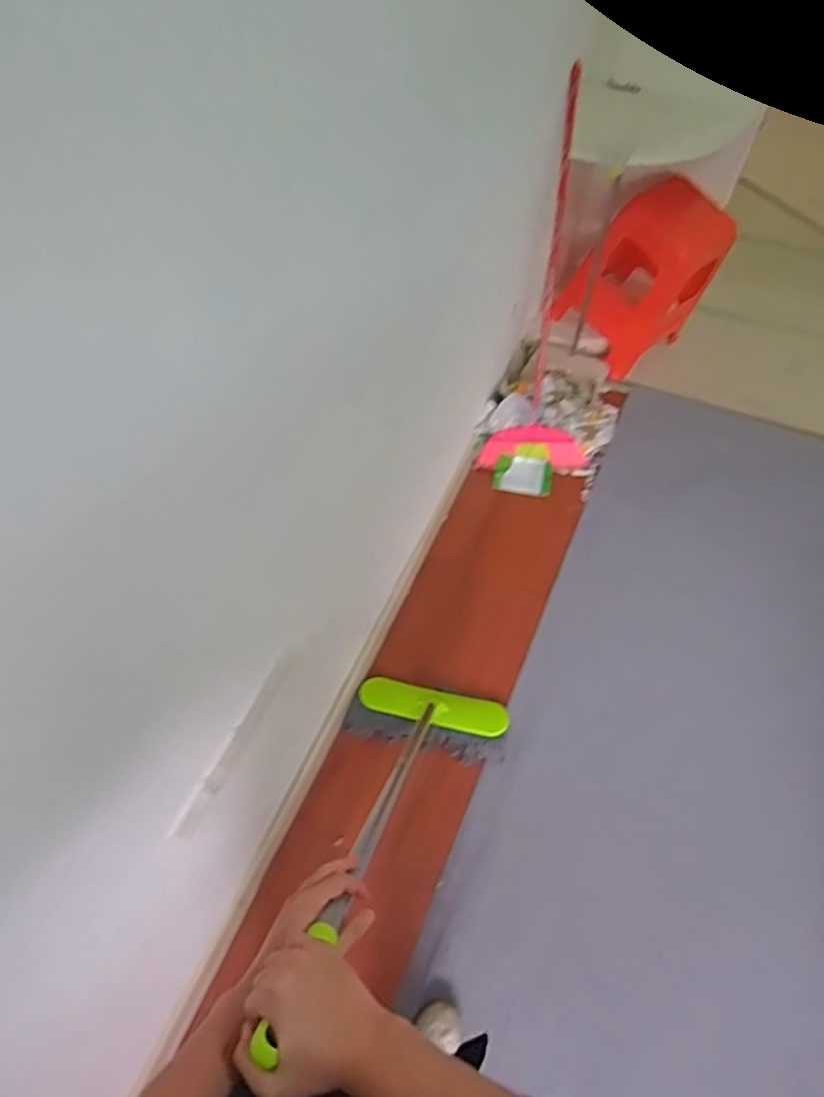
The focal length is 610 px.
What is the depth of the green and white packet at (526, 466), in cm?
187.5
